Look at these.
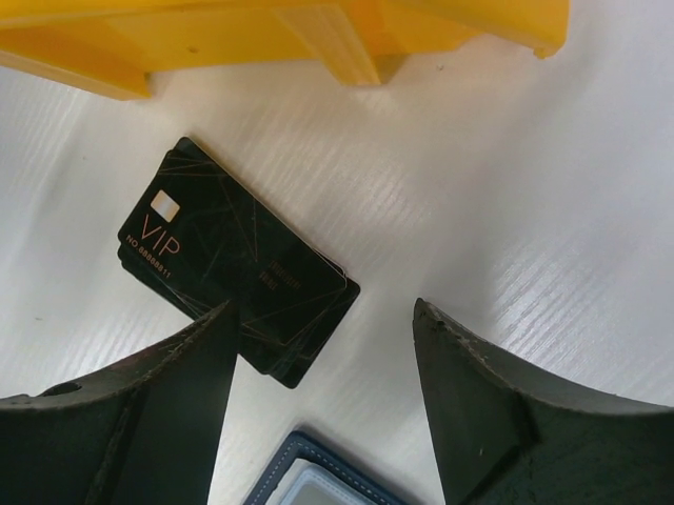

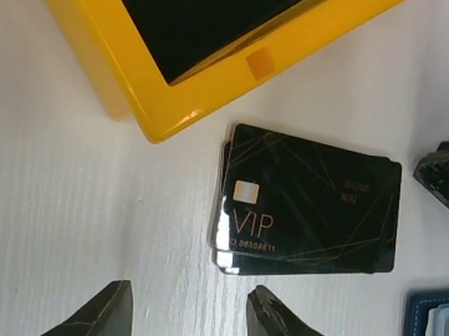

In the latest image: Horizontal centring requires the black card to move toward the left.
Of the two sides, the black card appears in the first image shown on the left.
